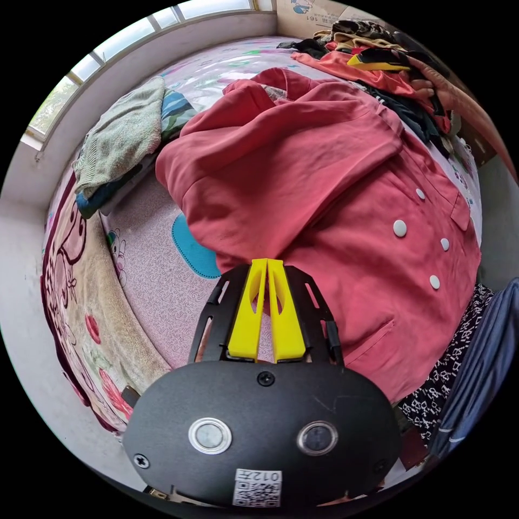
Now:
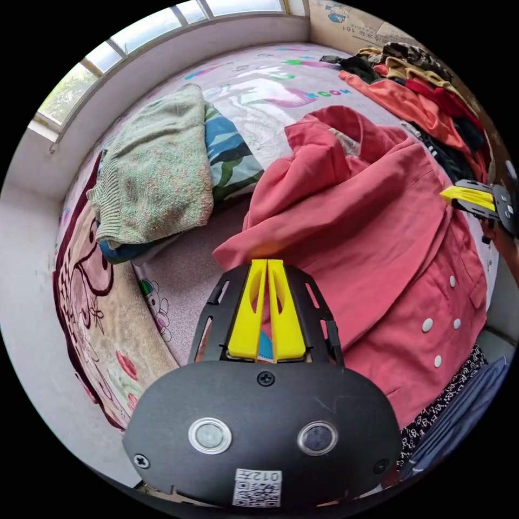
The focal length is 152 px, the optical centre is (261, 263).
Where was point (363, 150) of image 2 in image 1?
[289, 93]
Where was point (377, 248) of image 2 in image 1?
[307, 148]
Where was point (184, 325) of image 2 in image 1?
[136, 260]
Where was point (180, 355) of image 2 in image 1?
[134, 297]
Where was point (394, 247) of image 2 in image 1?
[328, 147]
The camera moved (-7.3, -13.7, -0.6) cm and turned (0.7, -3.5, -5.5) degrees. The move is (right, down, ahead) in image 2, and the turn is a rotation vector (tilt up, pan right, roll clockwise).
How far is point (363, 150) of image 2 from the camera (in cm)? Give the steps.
Same point in image 1: (289, 93)
Lens distortion: too large to triangulate
Estimated depth ~ 18.3 cm
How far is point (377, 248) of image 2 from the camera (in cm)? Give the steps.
Same point in image 1: (307, 148)
Lens distortion: too large to triangulate
Estimated depth ~ 18.2 cm
